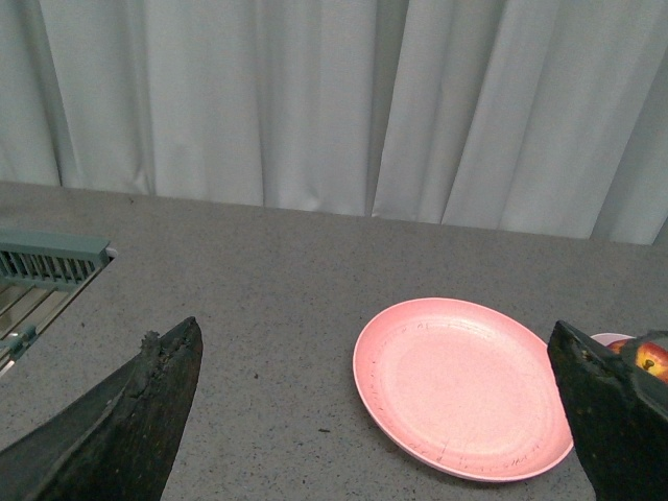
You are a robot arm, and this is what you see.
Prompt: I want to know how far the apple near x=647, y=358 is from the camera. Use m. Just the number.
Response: 0.399

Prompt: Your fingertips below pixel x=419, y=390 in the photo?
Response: no

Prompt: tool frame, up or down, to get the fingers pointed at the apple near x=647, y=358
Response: down

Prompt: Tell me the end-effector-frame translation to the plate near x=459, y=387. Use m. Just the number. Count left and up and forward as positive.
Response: (-0.123, -0.269, +0.229)

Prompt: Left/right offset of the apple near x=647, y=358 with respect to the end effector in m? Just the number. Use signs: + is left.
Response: -0.294

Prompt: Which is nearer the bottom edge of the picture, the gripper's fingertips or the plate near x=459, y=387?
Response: the plate near x=459, y=387

